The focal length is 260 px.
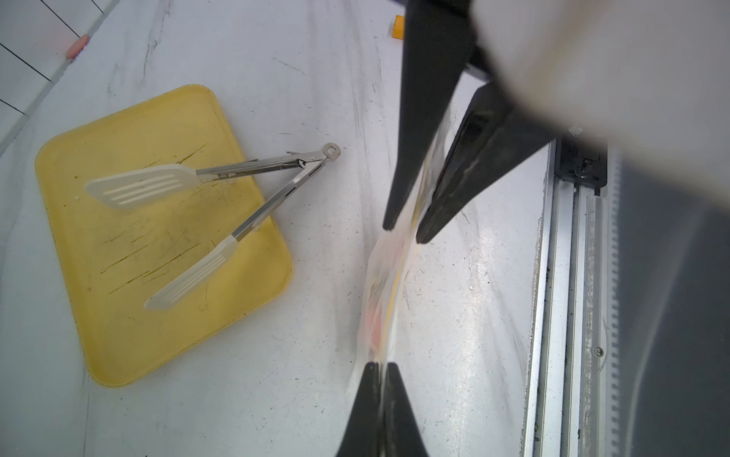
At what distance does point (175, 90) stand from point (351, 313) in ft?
1.203

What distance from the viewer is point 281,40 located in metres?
0.390

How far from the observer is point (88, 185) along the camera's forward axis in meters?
0.258

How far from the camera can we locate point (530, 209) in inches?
13.43

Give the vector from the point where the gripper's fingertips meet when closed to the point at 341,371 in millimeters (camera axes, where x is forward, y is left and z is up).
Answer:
(184, 38, -95)

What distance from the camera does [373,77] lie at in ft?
1.252

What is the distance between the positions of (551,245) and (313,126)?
1.146 ft

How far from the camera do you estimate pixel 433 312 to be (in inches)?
11.90

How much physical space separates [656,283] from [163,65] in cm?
71.8

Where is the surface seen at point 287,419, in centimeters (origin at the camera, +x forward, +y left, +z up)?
(26.2, 9.1, -18.3)

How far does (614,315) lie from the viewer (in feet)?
1.021

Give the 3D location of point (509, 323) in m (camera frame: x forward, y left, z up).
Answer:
(0.304, -0.158, -0.105)

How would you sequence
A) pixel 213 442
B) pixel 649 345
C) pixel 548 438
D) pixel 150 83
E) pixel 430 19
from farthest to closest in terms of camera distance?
pixel 150 83, pixel 649 345, pixel 548 438, pixel 213 442, pixel 430 19

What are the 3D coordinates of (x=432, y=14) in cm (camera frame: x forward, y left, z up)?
(7.2, -1.6, 5.6)

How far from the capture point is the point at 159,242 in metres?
0.297

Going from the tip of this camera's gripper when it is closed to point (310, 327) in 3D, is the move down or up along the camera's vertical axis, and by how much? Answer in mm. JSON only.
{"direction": "down", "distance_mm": 54}

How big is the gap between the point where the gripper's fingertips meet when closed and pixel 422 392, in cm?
22.4

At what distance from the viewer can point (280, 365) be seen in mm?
275

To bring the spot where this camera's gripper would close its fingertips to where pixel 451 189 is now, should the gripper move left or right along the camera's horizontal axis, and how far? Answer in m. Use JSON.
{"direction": "right", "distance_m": 0.030}

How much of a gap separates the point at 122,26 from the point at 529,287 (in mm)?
660

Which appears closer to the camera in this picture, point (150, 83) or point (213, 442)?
point (213, 442)

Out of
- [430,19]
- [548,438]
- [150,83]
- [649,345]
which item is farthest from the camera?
[150,83]

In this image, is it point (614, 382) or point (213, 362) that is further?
point (614, 382)

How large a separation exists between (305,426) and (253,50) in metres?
0.469

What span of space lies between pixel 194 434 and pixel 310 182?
27.6cm

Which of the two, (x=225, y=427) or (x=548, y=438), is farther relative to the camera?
(x=548, y=438)

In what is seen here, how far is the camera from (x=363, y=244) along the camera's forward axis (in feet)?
1.039
